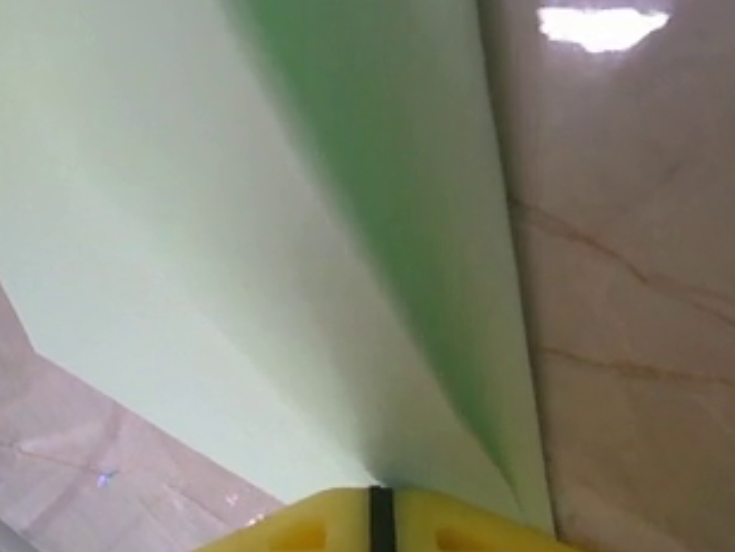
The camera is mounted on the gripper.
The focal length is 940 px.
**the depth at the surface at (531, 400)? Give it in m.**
0.072 m

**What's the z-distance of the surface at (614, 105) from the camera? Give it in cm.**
5.1 cm

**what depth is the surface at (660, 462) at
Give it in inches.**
2.7 in

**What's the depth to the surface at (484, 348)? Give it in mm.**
72 mm

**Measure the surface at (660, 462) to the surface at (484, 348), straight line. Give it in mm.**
15 mm

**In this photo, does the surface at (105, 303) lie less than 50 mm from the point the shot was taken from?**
No

